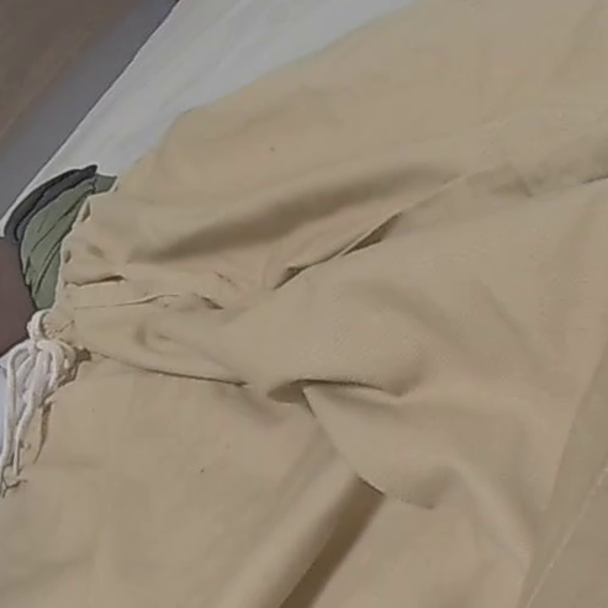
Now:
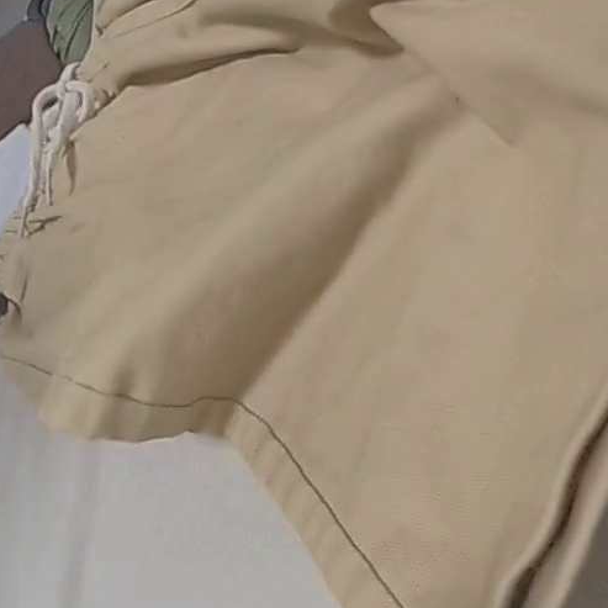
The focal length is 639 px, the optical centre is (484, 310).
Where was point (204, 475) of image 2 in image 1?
out of view
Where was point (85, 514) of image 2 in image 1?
out of view
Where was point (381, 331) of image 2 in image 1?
out of view
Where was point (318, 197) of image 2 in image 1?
[250, 607]
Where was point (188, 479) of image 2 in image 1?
out of view
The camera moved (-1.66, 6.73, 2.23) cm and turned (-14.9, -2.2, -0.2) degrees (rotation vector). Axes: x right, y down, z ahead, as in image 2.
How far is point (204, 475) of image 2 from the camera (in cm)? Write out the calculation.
Same point in image 1: out of view, so can't triangulate
Depth: about 17.0 cm
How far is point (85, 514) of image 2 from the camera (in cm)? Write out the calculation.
Same point in image 1: out of view, so can't triangulate
Depth: about 20.1 cm
